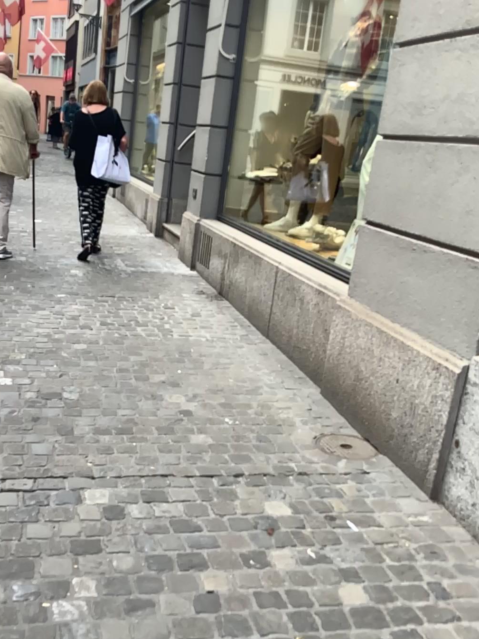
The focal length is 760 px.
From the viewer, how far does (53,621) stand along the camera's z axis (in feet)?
6.52

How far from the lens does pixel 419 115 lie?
3.36 meters

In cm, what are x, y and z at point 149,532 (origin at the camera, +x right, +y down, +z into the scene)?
(-30, 72, 250)

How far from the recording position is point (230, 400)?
12.6ft

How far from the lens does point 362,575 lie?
7.85 ft

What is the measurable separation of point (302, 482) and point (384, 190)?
147 cm

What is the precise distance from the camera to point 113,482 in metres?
2.82

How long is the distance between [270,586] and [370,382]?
1464 mm

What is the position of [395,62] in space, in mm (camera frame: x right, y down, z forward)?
(711, -1176, 3576)

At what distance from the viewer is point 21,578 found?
2154 mm

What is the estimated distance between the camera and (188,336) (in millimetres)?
4820

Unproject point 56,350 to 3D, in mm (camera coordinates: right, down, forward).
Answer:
(-1033, 177, 4224)

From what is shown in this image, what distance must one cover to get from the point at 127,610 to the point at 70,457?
100 cm

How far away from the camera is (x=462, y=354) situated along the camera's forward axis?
2.91m

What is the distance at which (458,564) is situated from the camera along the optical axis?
252 centimetres

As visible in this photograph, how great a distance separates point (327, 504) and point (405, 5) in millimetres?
2278
